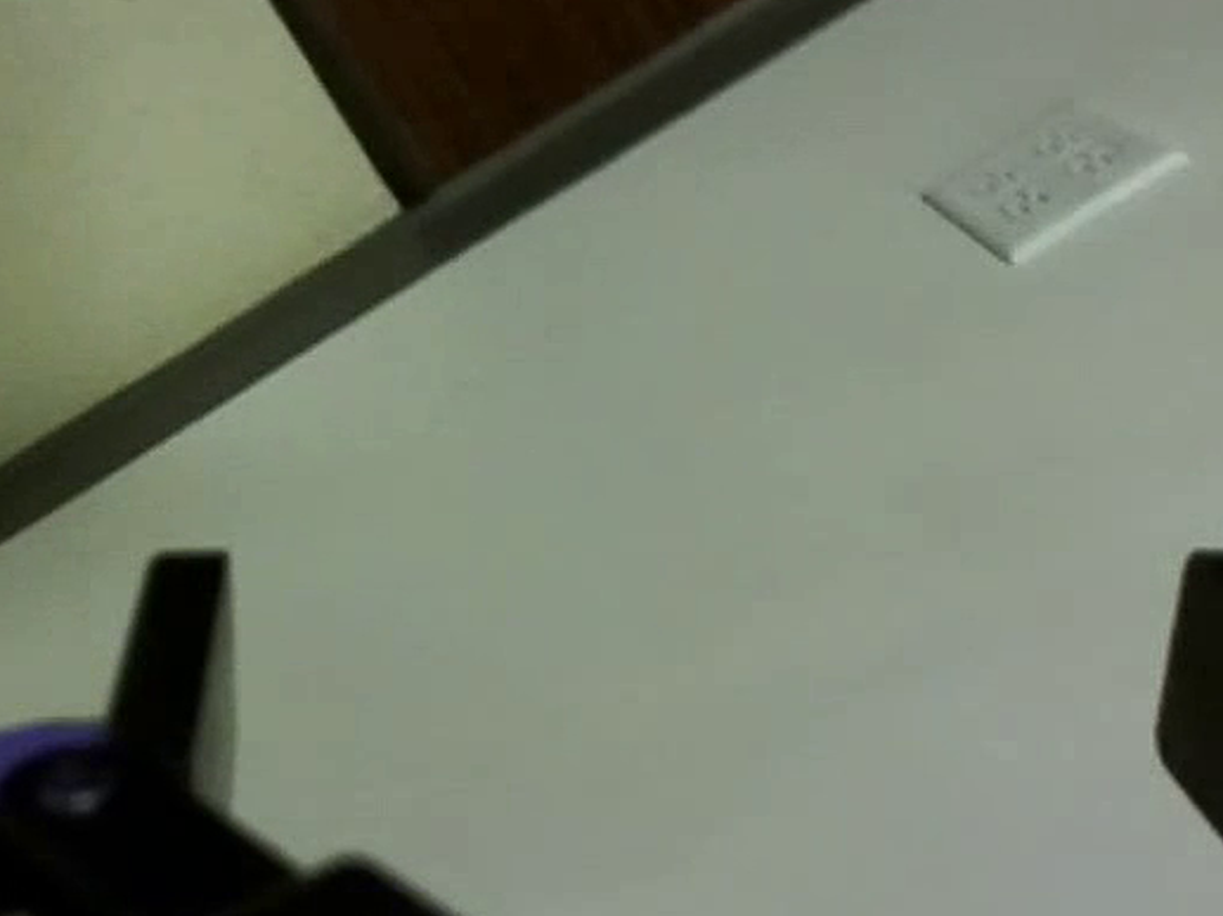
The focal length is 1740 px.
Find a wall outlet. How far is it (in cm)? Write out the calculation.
Location: (1053, 181)
Opposite edges: (963, 233), (1132, 129)
Size in pixels = sqrt((1132 - 963)^2 + (233 - 129)^2) = 198 px
Physical size: about 12.1 cm
Depth = focal length * physical size / size in pixels = 1740 * 12.1 / 198 = 106.3 cm
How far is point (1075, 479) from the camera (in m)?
0.878
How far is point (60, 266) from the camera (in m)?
1.464
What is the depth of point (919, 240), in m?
1.097
